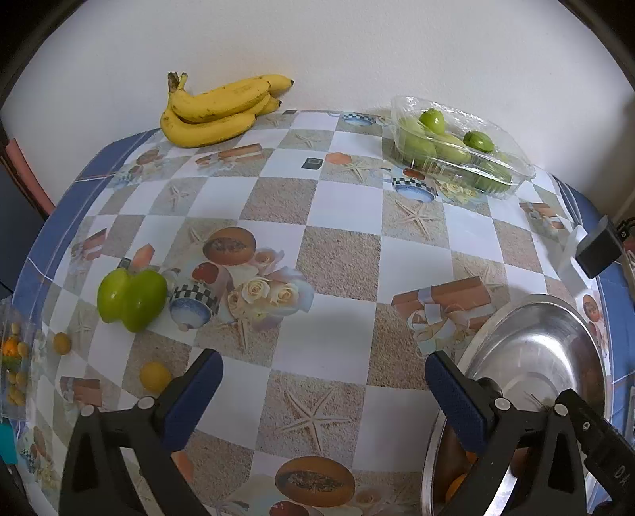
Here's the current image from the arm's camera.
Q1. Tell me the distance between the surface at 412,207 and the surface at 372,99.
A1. 23.1 cm.

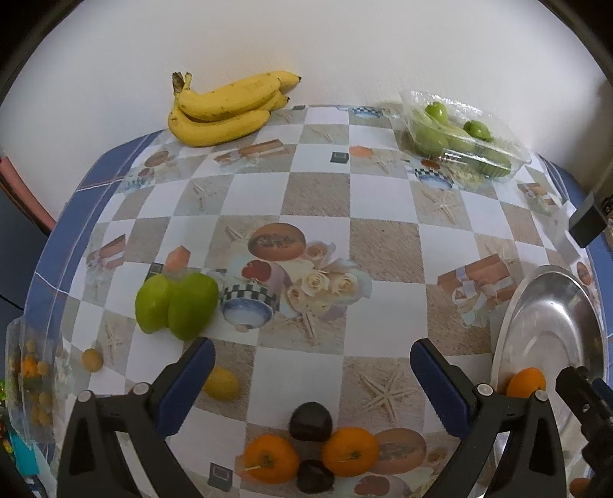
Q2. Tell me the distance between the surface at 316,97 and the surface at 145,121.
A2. 37.9 cm.

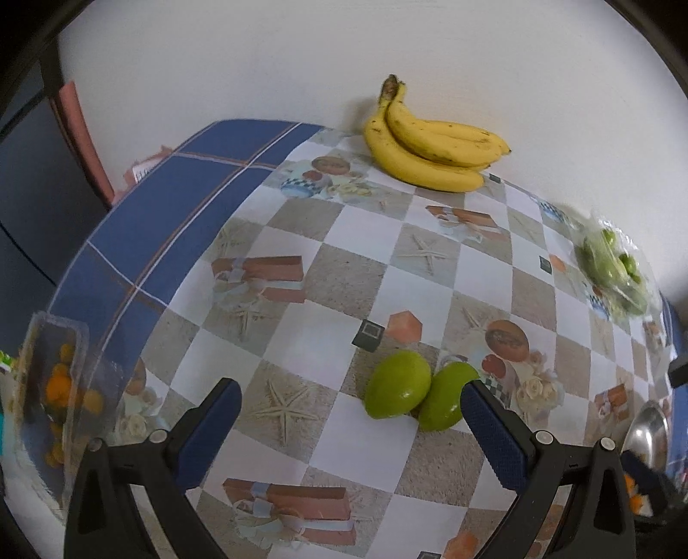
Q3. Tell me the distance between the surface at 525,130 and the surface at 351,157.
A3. 27.5 cm.

